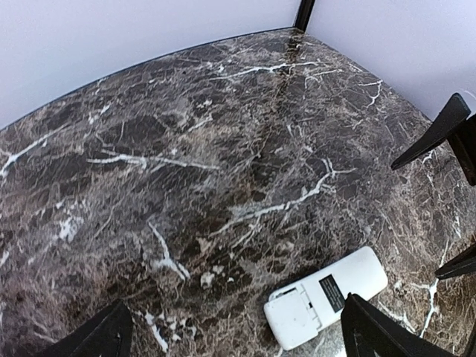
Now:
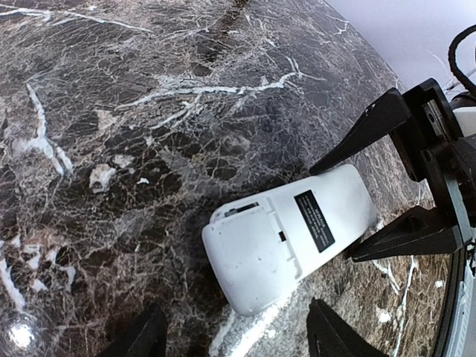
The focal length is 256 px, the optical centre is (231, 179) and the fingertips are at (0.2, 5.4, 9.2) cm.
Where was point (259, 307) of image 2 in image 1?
[294, 345]
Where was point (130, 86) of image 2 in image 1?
[215, 219]
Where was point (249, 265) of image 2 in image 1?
[288, 323]
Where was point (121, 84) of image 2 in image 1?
[209, 218]
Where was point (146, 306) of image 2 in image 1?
[234, 345]
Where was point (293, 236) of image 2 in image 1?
[317, 304]
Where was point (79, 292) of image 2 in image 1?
[198, 339]
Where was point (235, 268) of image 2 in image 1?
[281, 325]
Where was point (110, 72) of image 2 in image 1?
[200, 210]
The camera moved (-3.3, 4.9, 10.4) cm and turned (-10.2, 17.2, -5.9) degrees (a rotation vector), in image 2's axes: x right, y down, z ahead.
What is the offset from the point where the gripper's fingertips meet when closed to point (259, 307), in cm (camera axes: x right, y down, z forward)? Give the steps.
Match in image 1: (294, 345)
Lens distortion: too large to triangulate
Estimated depth ≈ 10.9 cm
Right of the camera ≈ 1.3 cm
Down from the camera ≈ 6.0 cm
From the fingertips = (right, down, depth) - fingertips = (1.3, 6.0, 10.9) - (0.2, 5.4, 9.2) = (1.1, 0.6, 1.7) cm
Between the fingers? maybe
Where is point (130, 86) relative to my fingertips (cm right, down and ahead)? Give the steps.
Match in image 1: (215, 219)
Lens distortion: too large to triangulate
Estimated depth ≈ 14.9 cm
Right of the camera ≈ -6.5 cm
Down from the camera ≈ -6.0 cm
From the fingertips = (right, down, depth) - fingertips = (-6.5, -6.0, 14.9) - (0.2, 5.4, 9.2) = (-6.7, -11.4, 5.7) cm
Between the fingers? no
